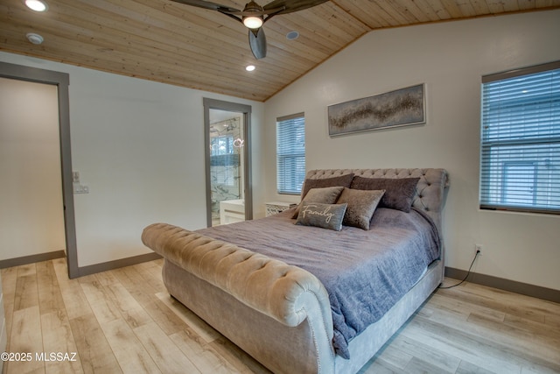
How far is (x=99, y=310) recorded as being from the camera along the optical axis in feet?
8.34

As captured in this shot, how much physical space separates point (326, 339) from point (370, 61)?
11.3 ft

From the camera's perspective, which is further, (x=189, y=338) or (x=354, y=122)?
(x=354, y=122)

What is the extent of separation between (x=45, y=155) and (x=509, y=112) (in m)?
5.82

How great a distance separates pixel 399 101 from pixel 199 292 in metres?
3.07

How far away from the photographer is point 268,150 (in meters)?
5.25

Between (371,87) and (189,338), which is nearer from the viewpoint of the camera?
(189,338)

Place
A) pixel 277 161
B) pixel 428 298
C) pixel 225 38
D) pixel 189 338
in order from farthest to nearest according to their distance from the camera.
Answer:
pixel 277 161 → pixel 225 38 → pixel 428 298 → pixel 189 338

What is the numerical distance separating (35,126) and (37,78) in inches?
49.0

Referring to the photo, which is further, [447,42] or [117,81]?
[117,81]

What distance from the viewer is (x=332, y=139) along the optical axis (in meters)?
4.16

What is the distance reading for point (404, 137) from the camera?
11.1 ft

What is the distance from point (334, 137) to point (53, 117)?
4132 millimetres

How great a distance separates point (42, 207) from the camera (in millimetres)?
4023

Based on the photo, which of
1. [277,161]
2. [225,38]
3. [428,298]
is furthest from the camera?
[277,161]

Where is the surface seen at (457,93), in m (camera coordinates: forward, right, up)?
(2.97, 1.90, 1.01)

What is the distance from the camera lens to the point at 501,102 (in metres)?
2.76

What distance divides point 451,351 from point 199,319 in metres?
1.93

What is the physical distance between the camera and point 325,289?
148 cm

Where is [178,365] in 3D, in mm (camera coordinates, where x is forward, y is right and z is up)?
(1816, -669, -1172)

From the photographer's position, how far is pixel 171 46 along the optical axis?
3.27 metres

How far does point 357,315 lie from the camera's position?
1.57 meters

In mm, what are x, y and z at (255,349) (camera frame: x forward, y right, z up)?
(1738, -151, -1017)
